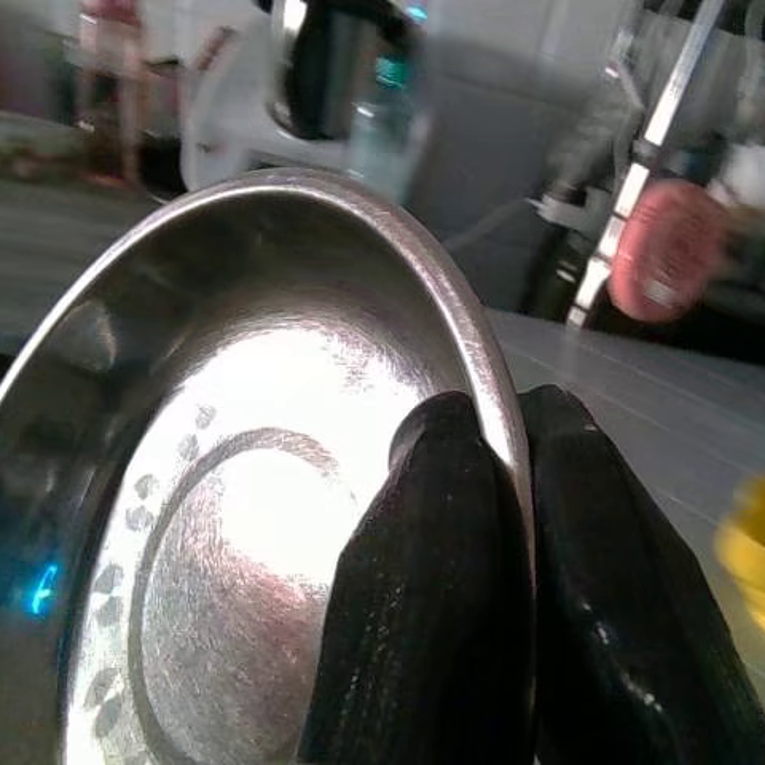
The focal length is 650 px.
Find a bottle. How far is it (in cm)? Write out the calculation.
Pixel: (380, 163)
Edge pixels: (352, 127), (411, 129)
Apparent span = √((411 - 352)² + (129 - 127)²) = 59 px
True span ≈ 6.2 cm
Depth = focal length × true span / apparent span = 650 × 6.2 / 59 = 68.3 cm
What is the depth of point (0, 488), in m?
0.17
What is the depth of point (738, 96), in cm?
93.9
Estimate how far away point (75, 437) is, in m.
0.17
